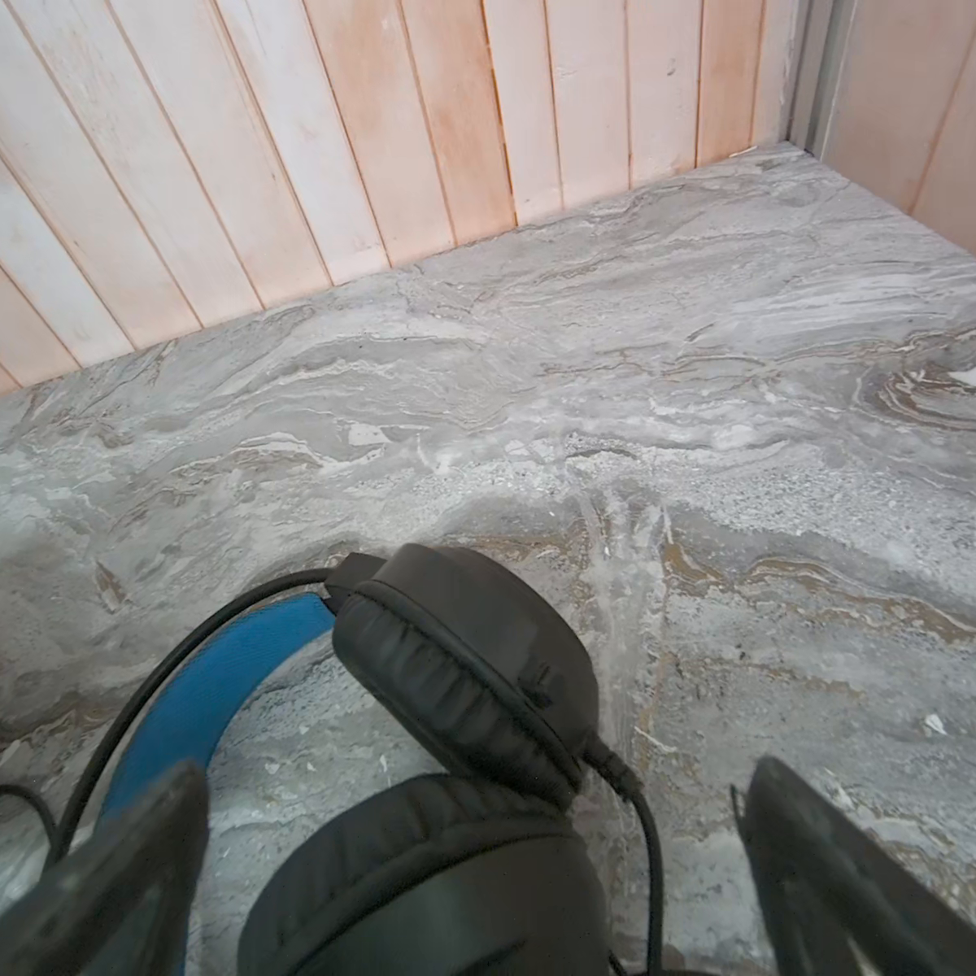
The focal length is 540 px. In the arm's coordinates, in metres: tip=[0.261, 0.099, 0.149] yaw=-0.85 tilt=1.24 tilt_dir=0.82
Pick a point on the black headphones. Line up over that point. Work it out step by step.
Black headphones: at (456, 668)
Spot straight below the gripper: (521, 851)
Gap right in the image: about -0.016 m
Gap up in the image: about 0.043 m
Image right, in the arm's axes = (cos(yaw), sin(yaw)) = (cos(-0.85), sin(-0.85)) = (0.660, -0.751)
Image up, in the arm's axes = (-sin(yaw), cos(yaw)) = (0.751, 0.660)
Move = gap right * image right + gap up * image up = -0.016 * (0.660, -0.751) + 0.043 * (0.751, 0.660) = (0.022, 0.040) m
Goal = tip + move = (0.261, 0.099) + (0.022, 0.040) = (0.283, 0.139) m
Distance to move = sqrt(0.022^2 + 0.040^2) = 0.046 m
Already lined up (within 0.02 m)? 0.046 >= 0.02, so no
